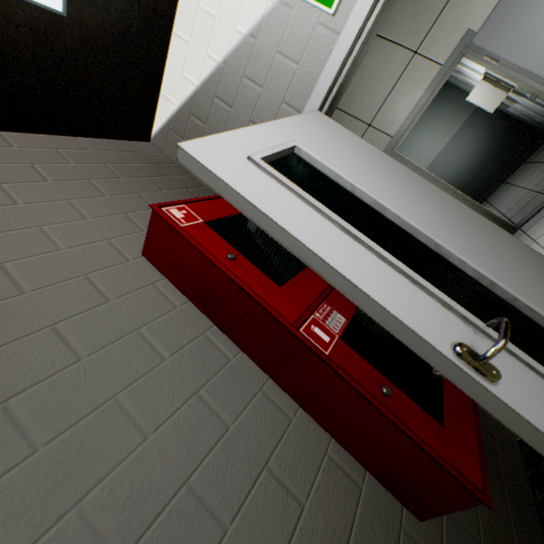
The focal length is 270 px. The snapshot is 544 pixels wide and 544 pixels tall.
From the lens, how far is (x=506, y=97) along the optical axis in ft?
16.9

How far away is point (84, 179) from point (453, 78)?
7.52 meters

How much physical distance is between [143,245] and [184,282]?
1.16 ft

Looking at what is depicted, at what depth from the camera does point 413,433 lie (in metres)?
0.92

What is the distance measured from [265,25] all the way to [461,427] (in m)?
2.24

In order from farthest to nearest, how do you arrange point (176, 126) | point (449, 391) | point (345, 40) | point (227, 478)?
point (176, 126) > point (345, 40) > point (449, 391) > point (227, 478)

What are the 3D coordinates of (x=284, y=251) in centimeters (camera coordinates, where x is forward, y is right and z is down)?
(143, 6, -11)

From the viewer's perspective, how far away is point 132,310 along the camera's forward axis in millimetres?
1100

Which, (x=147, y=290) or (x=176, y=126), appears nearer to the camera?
(x=147, y=290)

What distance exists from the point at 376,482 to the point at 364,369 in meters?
0.44

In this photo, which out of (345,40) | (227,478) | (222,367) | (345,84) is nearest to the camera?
(227,478)

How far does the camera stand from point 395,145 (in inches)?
166

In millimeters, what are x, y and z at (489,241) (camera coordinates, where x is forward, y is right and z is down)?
(1188, 941, -132)

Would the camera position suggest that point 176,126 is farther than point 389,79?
No

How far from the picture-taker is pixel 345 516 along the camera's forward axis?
91 centimetres

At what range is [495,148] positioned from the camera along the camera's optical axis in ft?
21.1

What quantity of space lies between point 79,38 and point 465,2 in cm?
443

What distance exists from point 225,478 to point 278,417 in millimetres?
284

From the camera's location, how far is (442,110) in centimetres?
670

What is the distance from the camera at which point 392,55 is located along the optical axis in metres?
3.91

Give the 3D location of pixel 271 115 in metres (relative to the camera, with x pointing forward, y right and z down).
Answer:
(1.75, 0.00, -1.00)

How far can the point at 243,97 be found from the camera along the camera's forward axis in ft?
5.92

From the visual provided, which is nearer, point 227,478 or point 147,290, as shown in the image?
point 227,478
